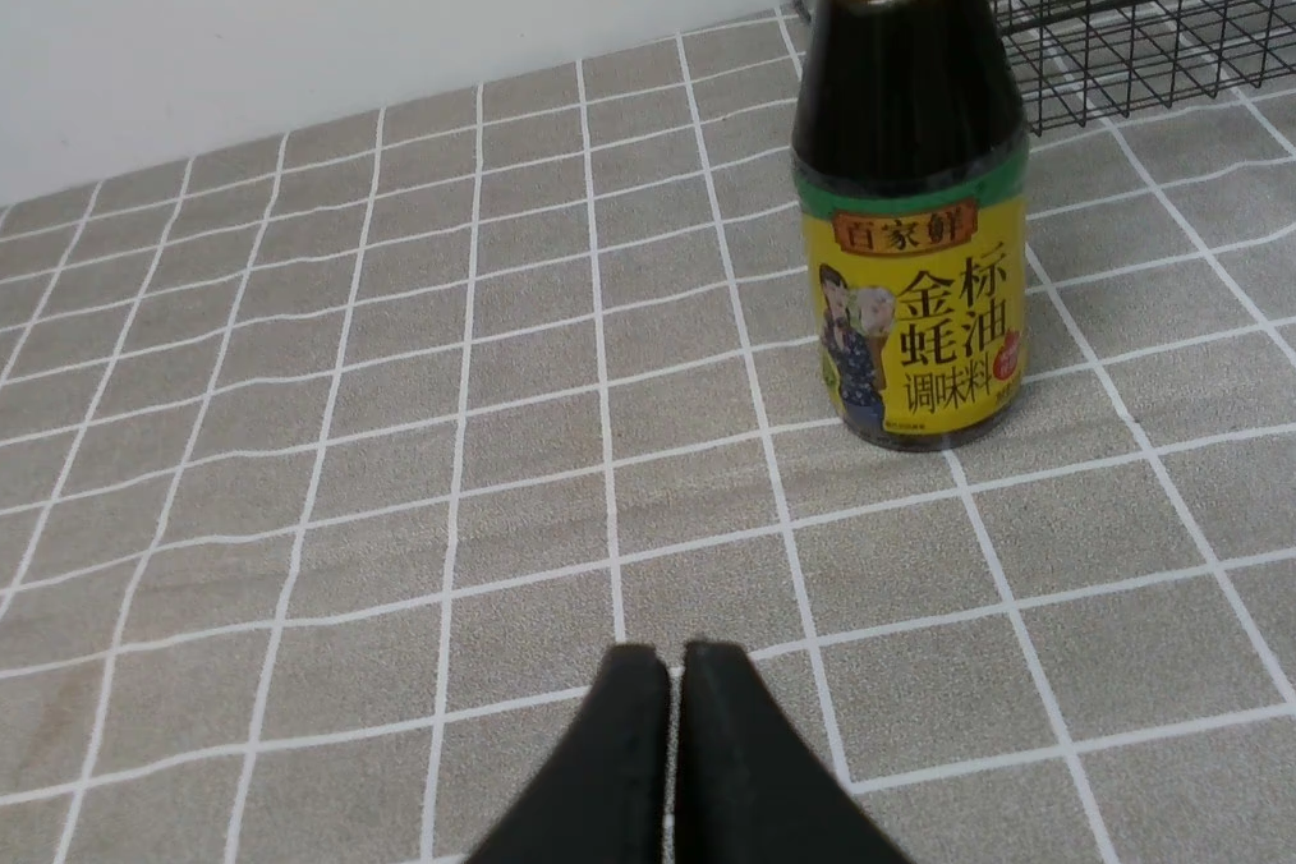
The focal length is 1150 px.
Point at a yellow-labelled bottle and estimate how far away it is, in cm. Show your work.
Location: (908, 131)
Endpoints: (802, 208), (1023, 208)
Size in pixels = 1023 - 802 = 221 px
Actual size ≈ 5.3 cm
Distance = focal length * actual size / size in pixels = 1150 * 5.3 / 221 = 27.6 cm
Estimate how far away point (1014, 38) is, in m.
0.483
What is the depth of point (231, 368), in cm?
42.8
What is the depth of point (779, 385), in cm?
35.7
